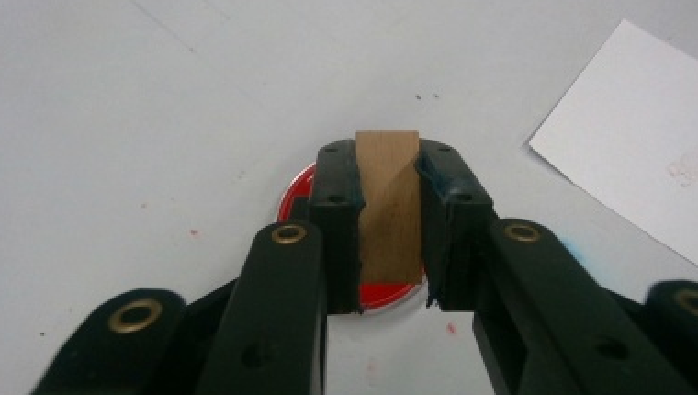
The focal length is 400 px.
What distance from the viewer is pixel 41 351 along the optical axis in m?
0.20

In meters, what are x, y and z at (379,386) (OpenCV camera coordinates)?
(0.014, 0.085, 0.178)

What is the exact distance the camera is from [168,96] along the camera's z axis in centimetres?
23.3

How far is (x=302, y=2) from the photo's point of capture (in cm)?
24.5

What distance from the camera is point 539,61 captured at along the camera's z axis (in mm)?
220

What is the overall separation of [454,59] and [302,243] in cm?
18.7

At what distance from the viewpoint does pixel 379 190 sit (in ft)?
0.32

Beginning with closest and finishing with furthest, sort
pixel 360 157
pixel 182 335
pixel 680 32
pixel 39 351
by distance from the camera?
pixel 182 335
pixel 360 157
pixel 39 351
pixel 680 32

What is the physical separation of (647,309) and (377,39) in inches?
8.07

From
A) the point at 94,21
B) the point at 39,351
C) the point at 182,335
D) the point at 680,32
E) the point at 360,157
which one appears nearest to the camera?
the point at 182,335

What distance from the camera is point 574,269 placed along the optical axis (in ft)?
0.21

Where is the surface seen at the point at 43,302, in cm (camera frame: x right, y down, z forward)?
(-15.2, 5.2, 20.3)

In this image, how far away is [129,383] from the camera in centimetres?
5.0

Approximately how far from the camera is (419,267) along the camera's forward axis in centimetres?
9.7

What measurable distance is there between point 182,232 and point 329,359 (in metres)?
0.10

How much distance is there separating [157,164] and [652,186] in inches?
10.21

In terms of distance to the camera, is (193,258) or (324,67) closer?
(193,258)

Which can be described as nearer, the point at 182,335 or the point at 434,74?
the point at 182,335

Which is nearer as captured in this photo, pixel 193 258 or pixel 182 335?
pixel 182 335

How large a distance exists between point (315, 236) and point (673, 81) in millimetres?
236

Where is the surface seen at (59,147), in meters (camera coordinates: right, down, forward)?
(-0.162, -0.028, 0.229)

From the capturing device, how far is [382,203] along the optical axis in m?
0.10

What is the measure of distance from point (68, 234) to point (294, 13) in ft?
0.58
